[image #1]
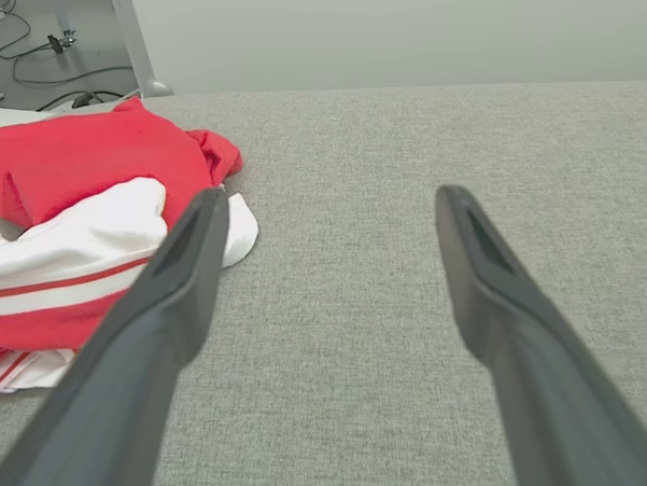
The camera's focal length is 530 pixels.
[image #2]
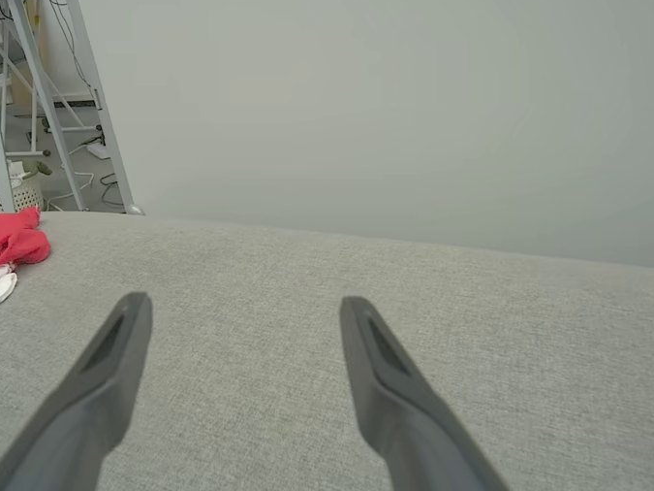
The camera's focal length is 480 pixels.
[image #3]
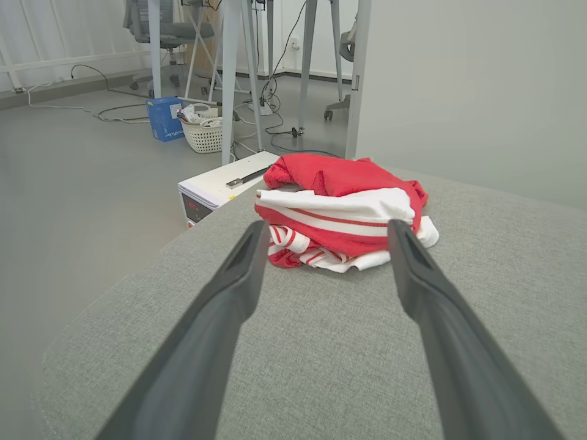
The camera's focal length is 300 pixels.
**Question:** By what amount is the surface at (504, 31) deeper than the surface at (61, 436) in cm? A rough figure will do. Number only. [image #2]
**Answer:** 45

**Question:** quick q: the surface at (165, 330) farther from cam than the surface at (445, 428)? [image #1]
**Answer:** no

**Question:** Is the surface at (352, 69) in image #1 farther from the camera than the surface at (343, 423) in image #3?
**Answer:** yes

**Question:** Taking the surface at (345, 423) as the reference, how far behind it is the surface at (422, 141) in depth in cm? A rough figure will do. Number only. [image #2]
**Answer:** 35

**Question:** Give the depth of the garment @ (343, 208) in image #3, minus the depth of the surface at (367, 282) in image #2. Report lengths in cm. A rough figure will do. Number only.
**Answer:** -10

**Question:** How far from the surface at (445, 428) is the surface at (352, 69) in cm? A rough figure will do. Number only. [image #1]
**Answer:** 54

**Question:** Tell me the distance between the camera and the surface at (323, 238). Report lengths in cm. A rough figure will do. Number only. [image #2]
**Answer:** 44

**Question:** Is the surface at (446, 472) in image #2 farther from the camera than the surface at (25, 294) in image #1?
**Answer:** no

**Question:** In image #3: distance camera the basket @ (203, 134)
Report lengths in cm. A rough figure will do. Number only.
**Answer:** 138

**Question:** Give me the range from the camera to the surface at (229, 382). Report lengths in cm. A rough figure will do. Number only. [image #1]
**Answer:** 25

